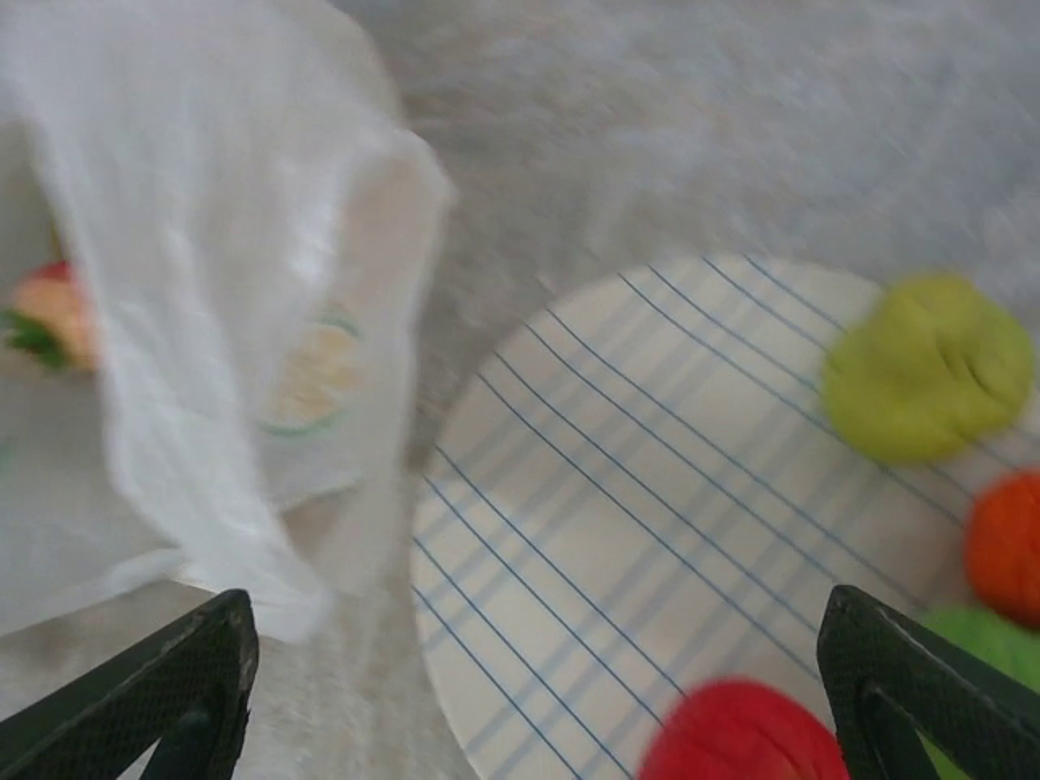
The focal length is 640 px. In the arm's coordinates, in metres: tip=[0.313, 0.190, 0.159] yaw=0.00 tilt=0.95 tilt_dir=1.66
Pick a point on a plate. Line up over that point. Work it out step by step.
Plate: pixel (650, 537)
Going straight down, the gripper lands at: (590, 683)
Error right in the image: about 0.025 m
Error up in the image: about 0.052 m
Image right, in the arm's axes = (cos(yaw), sin(yaw)) = (cos(0.00), sin(0.00)) = (1.000, 0.000)
Image up, in the arm's axes = (-sin(yaw), cos(yaw)) = (0.000, 1.000)
Move = error right * image right + error up * image up = 0.025 * (1.000, 0.000) + 0.052 * (0.000, 1.000) = (0.025, 0.052) m
Goal = tip + move = (0.313, 0.190) + (0.025, 0.052) = (0.338, 0.242) m
Distance to move = sqrt(0.025^2 + 0.052^2) = 0.058 m
Already lined up (within 0.02 m)? 0.058 >= 0.02, so no
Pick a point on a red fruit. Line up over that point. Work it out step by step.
Red fruit: pixel (740, 735)
Going straight down, the gripper lands at: (590, 683)
Error right in the image: about 0.041 m
Error up in the image: about -0.016 m
Image right, in the arm's axes = (cos(yaw), sin(yaw)) = (cos(0.00), sin(0.00)) = (1.000, 0.000)
Image up, in the arm's axes = (-sin(yaw), cos(yaw)) = (0.000, 1.000)
Move = error right * image right + error up * image up = 0.041 * (1.000, 0.000) + (-0.016) * (0.000, 1.000) = (0.041, -0.016) m
Goal = tip + move = (0.313, 0.190) + (0.041, -0.016) = (0.354, 0.174) m
Distance to move = sqrt(0.041^2 + (-0.016)^2) = 0.044 m
Already lined up (within 0.02 m)? 0.044 >= 0.02, so no
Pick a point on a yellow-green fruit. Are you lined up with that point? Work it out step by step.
Yellow-green fruit: pixel (927, 366)
Going straight down, the gripper lands at: (590, 683)
Error right in the image: about 0.109 m
Error up in the image: about 0.083 m
Image right, in the arm's axes = (cos(yaw), sin(yaw)) = (cos(0.00), sin(0.00)) = (1.000, 0.000)
Image up, in the arm's axes = (-sin(yaw), cos(yaw)) = (0.000, 1.000)
Move = error right * image right + error up * image up = 0.109 * (1.000, 0.000) + 0.083 * (0.000, 1.000) = (0.109, 0.083) m
Goal = tip + move = (0.313, 0.190) + (0.109, 0.083) = (0.422, 0.273) m
Distance to move = sqrt(0.109^2 + 0.083^2) = 0.137 m
Lined up (within 0.02 m)? 0.137 >= 0.02, so no
